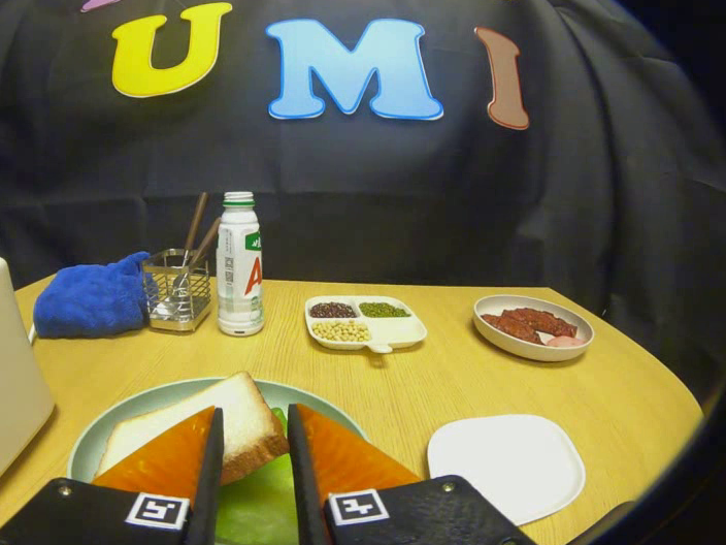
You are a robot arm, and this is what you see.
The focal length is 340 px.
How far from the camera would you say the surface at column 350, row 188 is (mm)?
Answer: The camera is 614 mm from the surface at column 350, row 188.
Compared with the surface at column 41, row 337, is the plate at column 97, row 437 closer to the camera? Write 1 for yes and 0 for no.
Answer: 1
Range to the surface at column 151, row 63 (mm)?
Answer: Around 478 mm.
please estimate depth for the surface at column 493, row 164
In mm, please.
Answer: Approximately 650 mm.
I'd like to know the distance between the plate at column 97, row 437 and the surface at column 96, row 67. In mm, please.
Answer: roughly 836 mm
